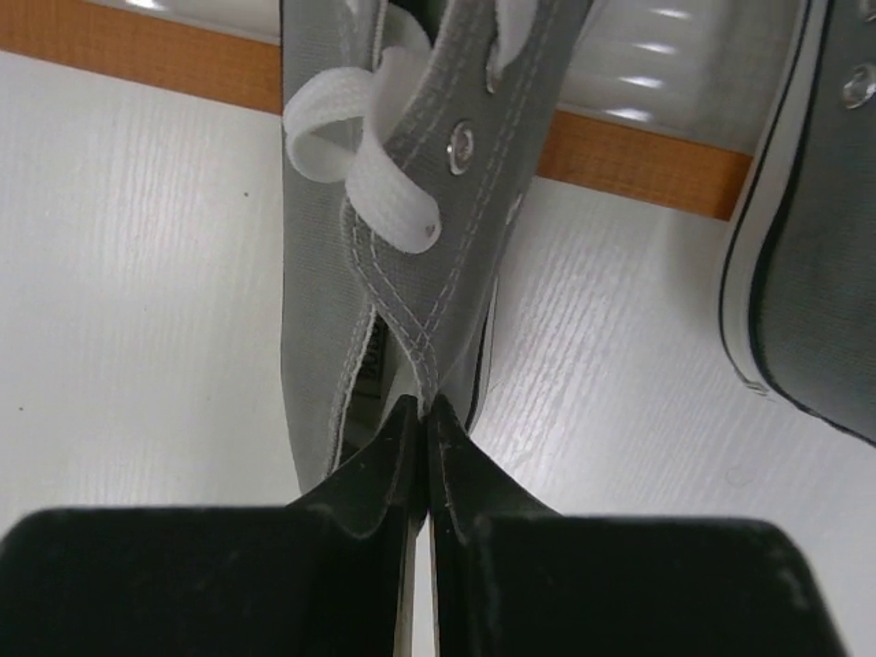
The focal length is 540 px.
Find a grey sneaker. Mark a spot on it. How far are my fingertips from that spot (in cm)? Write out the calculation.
Where the fingertips would meet: pixel (424, 405), depth ≈ 14.9 cm
Grey sneaker: pixel (798, 281), depth ≈ 12.8 cm
Forward = object depth − fingertip depth = 12.8 − 14.9 = -2.1 cm
Right of the fingertips ≈ 9.0 cm
Down from the fingertips ≈ -3.3 cm
Total distance = √(forward² + right² + down²) = √((-2.1)² + 9.0² + (-3.3)²) = 9.8 cm
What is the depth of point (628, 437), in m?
0.208
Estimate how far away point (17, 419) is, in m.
0.233
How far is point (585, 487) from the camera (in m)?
0.216
